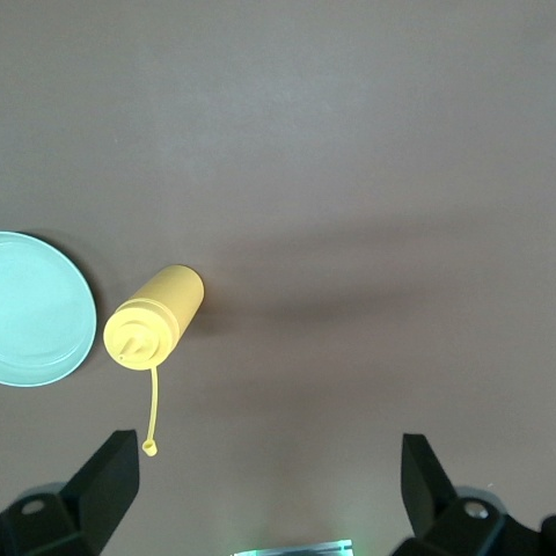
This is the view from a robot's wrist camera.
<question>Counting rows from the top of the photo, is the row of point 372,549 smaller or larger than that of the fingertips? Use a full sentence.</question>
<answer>The row number is larger for point 372,549.</answer>
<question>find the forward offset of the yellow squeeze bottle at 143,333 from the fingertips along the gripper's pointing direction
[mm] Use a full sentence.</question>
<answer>Along where the gripper points, the separation between its tips and the yellow squeeze bottle at 143,333 is 235 mm.</answer>
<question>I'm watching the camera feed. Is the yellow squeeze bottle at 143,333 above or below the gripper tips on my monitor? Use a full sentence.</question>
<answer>In the picture, the yellow squeeze bottle at 143,333 is above the gripper tips.</answer>
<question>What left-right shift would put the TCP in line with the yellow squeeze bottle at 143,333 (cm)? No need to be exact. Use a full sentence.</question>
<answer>To be in line with the yellow squeeze bottle at 143,333, the fingertips should slide 13 cm left.</answer>
